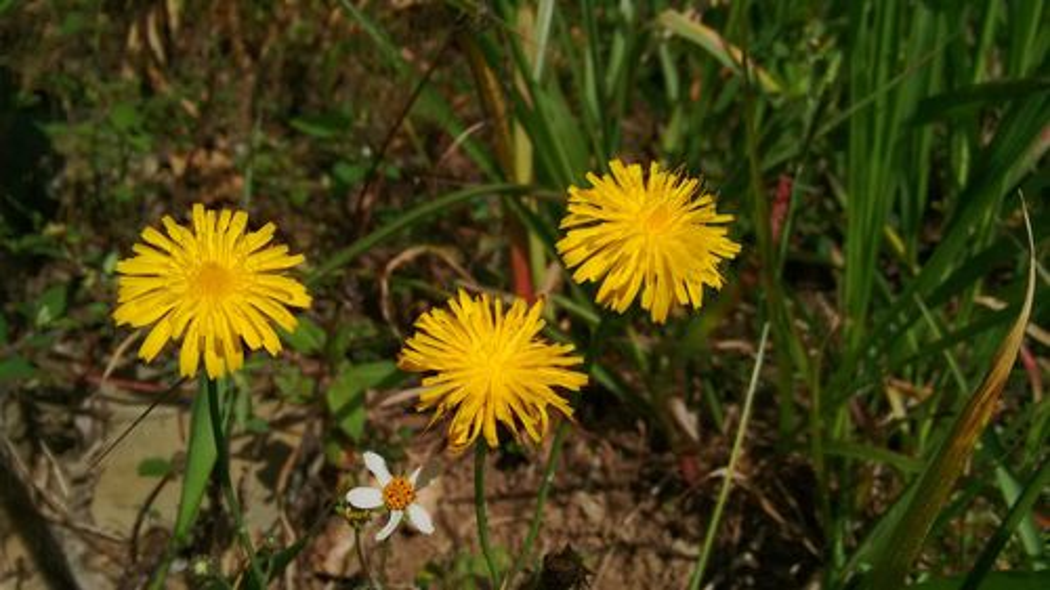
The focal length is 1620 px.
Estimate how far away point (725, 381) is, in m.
0.468
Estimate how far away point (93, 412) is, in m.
0.452
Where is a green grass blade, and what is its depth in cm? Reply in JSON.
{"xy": [948, 456], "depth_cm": 30.0}
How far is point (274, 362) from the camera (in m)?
0.471
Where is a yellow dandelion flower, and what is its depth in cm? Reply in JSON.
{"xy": [208, 290], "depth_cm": 29.2}
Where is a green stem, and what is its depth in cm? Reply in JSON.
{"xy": [555, 458], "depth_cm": 32.0}
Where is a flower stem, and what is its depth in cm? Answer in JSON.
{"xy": [229, 486], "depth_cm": 30.9}
